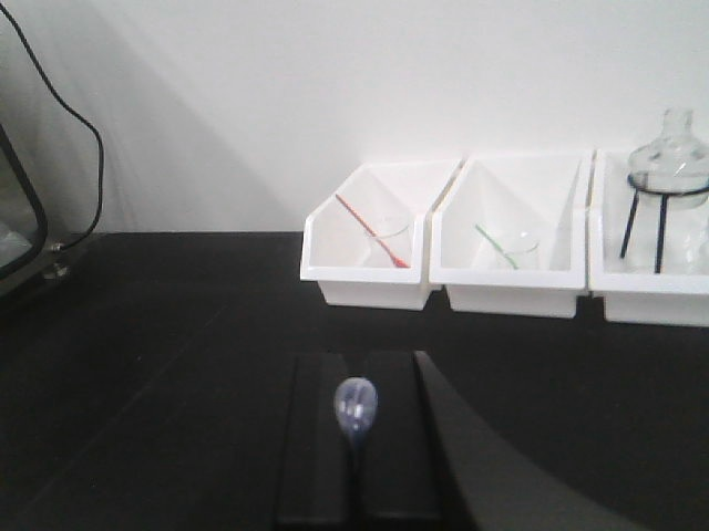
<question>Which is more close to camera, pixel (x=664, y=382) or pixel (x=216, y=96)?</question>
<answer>Pixel (x=664, y=382).</answer>
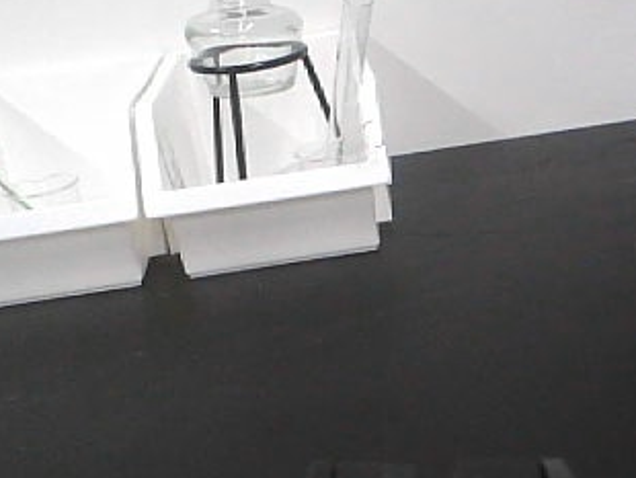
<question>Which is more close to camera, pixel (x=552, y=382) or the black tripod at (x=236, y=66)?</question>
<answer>Pixel (x=552, y=382).</answer>
